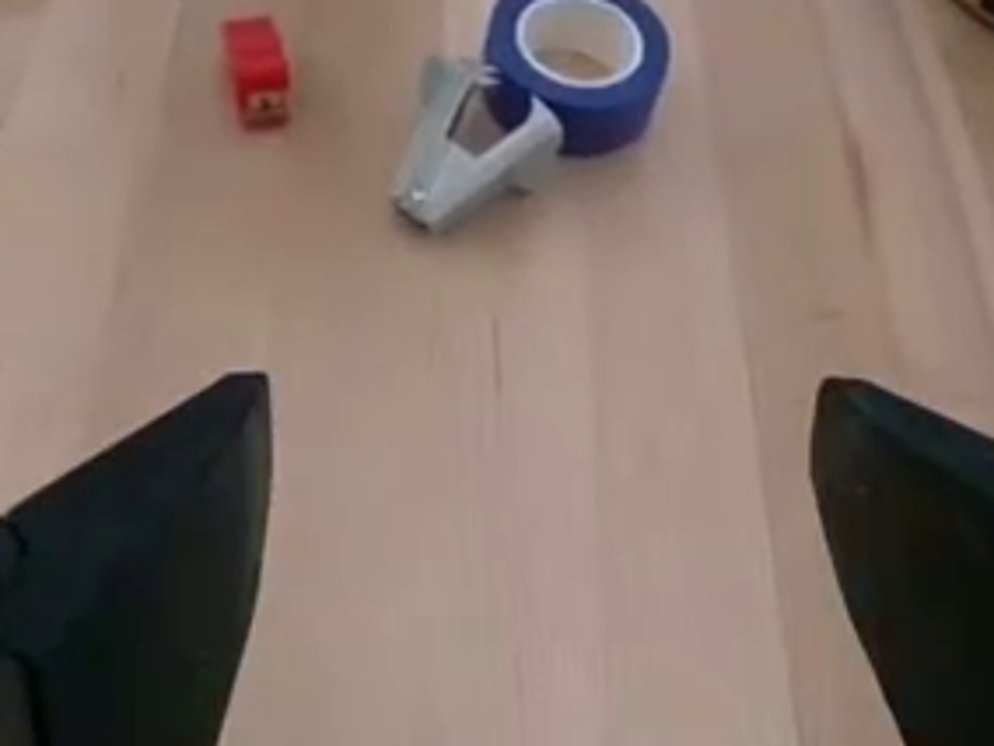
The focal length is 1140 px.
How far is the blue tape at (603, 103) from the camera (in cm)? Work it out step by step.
Physical size ≈ 5.9 cm
Edge pixels: (487, 35), (660, 93)
Apparent size = √((660 − 487)² + (93 − 35)²) = 182 px
Depth = focal length × physical size / apparent size = 1140 × 5.9 / 182 = 37.0 cm
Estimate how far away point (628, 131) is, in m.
0.37
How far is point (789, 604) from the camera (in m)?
0.29
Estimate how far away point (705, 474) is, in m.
0.31
